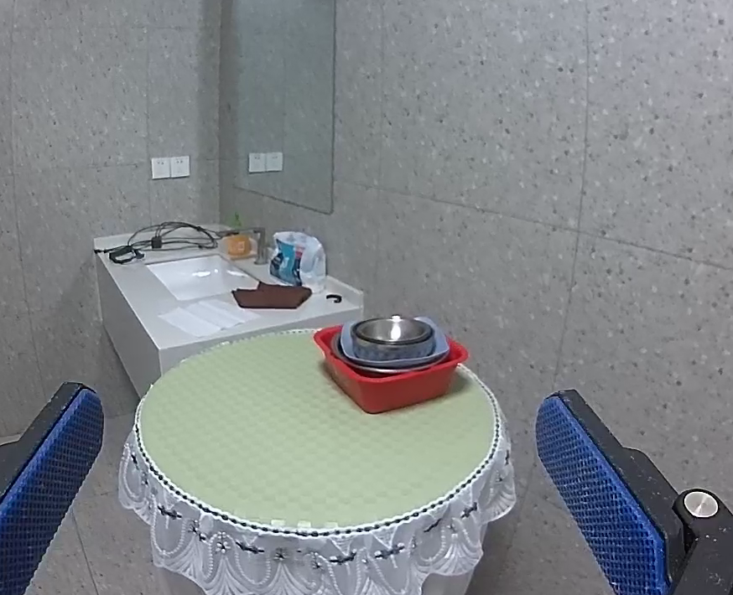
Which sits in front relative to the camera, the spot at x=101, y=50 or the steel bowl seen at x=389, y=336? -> The steel bowl seen at x=389, y=336.
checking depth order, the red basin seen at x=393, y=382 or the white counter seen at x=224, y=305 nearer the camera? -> The red basin.
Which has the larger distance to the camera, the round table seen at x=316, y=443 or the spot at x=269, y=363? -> The spot at x=269, y=363.
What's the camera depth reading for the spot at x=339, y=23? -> 135 cm.
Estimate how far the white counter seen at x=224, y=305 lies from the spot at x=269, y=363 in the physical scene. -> 55 cm.
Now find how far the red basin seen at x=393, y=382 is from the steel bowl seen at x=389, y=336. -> 12 cm.
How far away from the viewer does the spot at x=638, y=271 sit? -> 82 cm.
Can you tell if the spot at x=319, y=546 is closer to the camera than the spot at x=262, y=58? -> Yes.
